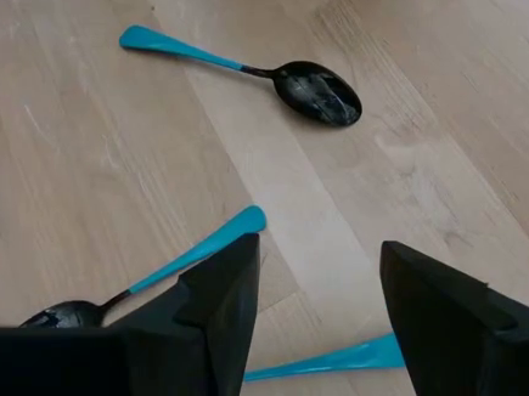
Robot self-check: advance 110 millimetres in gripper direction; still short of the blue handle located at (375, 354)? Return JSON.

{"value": false}

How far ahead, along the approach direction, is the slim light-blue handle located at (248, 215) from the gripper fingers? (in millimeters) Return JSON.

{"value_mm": 137}

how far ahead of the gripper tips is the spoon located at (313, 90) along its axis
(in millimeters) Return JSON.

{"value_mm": 183}

